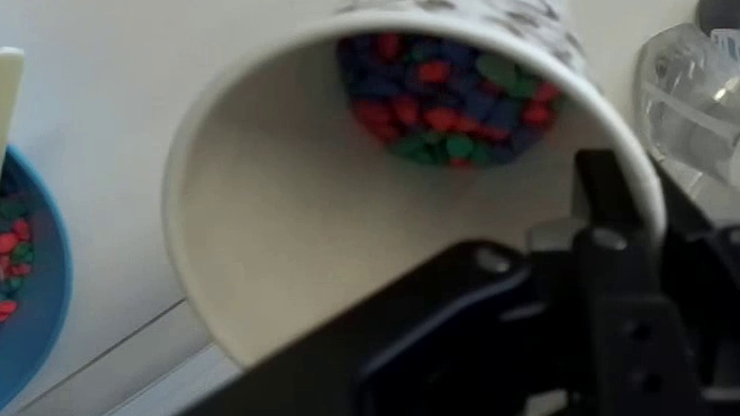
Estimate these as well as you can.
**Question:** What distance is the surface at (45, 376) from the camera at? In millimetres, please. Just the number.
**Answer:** 423

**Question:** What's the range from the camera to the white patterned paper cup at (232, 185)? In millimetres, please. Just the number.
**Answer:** 175

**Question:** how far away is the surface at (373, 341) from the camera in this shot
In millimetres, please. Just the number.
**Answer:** 105

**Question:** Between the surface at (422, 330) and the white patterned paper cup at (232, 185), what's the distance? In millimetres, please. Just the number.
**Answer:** 79

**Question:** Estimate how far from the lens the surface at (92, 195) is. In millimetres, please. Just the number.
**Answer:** 380

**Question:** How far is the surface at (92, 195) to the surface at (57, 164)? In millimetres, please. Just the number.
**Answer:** 21

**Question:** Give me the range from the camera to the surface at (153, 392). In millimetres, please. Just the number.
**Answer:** 434

